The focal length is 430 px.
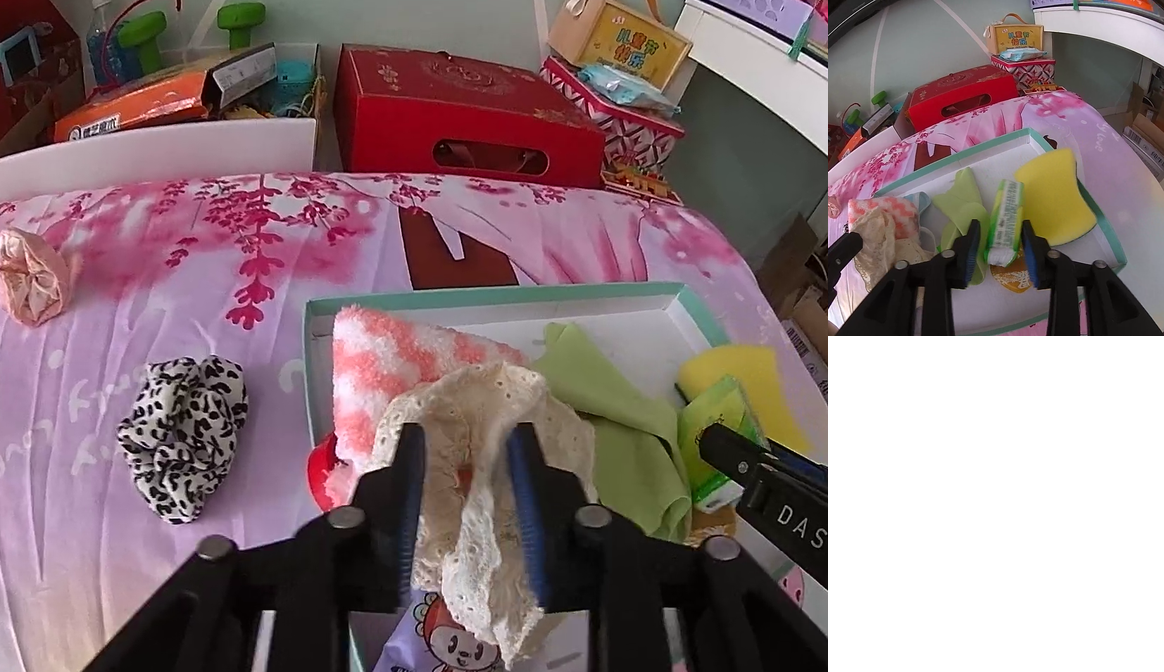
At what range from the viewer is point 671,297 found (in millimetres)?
312

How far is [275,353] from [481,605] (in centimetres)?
18.4

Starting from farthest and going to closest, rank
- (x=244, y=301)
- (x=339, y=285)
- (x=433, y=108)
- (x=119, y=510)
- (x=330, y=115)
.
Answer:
(x=330, y=115)
(x=433, y=108)
(x=339, y=285)
(x=244, y=301)
(x=119, y=510)

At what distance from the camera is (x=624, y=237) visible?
379mm

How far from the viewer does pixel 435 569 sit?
0.11 m

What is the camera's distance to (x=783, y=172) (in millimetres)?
915

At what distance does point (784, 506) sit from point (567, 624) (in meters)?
0.12

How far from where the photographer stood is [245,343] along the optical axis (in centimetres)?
24.2

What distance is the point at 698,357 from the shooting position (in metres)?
0.24

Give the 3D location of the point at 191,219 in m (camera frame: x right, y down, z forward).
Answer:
(-0.176, -0.089, 0.299)

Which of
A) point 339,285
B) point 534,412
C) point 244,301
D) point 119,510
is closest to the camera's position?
point 534,412

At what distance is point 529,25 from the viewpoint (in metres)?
0.57

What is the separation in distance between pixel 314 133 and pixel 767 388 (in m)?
0.42

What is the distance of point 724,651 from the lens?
38 mm

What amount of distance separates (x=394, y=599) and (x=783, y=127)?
141.2 cm

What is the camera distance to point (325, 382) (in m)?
0.23

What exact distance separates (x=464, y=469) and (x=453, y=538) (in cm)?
2.1

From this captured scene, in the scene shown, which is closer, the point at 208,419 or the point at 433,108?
the point at 208,419

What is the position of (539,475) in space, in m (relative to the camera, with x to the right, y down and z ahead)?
(0.028, 0.032, 0.090)

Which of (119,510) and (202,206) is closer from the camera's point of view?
(119,510)

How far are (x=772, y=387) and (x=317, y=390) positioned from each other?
0.28 m

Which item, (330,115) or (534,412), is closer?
(534,412)

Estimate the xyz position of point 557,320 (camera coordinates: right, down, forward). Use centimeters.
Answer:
(10.0, -1.1, 29.1)
